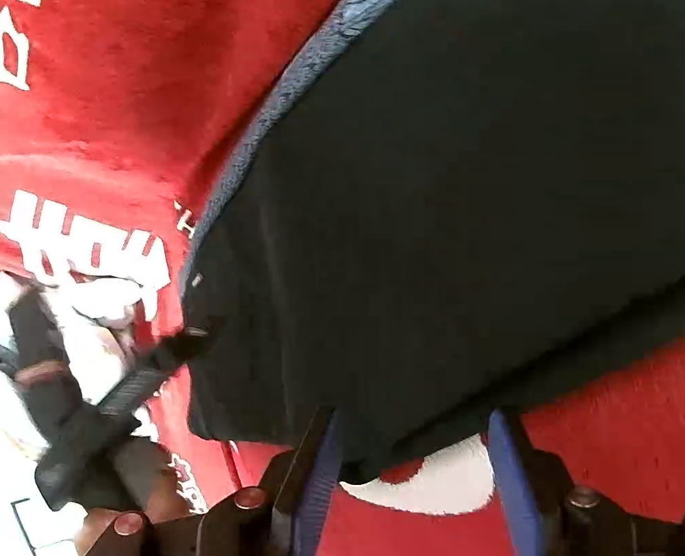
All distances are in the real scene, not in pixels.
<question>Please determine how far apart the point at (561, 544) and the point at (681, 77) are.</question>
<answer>13 cm</answer>
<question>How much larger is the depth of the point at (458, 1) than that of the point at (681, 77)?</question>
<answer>6 cm</answer>
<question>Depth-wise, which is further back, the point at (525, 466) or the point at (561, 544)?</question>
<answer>The point at (525, 466)</answer>
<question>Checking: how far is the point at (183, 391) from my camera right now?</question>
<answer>51 cm</answer>
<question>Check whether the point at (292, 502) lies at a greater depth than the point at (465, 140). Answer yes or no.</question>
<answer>No</answer>
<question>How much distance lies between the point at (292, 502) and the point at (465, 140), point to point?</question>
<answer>13 cm</answer>
